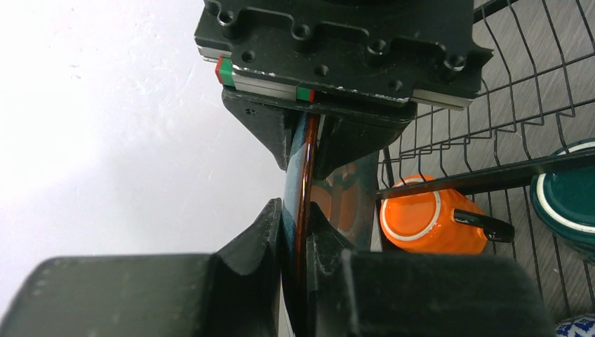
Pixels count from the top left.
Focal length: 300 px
Depth of the surface at (464, 26) from the viewer, in millimeters? Answer in JSON.

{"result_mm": 78}

depth check: the surface at (452, 171) vs the surface at (568, 134), which is farther
Answer in JSON.

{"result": "surface at (452, 171)"}

Can you tell how far the surface at (299, 58) is from the camera, in millimeters? Answer in JSON.

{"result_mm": 79}

Compare the surface at (309, 247) with the surface at (160, 42): which one is closer to the camera? Answer in JSON.

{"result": "surface at (309, 247)"}

